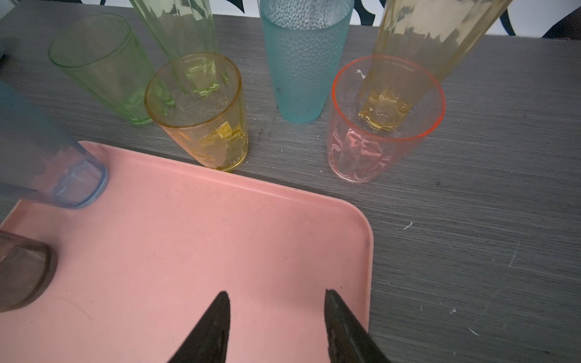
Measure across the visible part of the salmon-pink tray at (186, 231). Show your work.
Actual size ≈ 32.1 cm
Edge pixels: (57, 252), (372, 252)
Size in pixels = 372 - 57 = 315 px
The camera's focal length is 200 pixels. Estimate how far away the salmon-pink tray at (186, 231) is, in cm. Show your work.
Distance from the camera = focal length * actual size / size in pixels = 200 * 32.1 / 315 = 20.4 cm
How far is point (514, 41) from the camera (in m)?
0.303
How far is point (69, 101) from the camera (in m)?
0.308
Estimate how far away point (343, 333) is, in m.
0.069
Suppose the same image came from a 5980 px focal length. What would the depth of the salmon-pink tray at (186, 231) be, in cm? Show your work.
Distance from the camera = focal length * actual size / size in pixels = 5980 * 32.1 / 315 = 609.4 cm
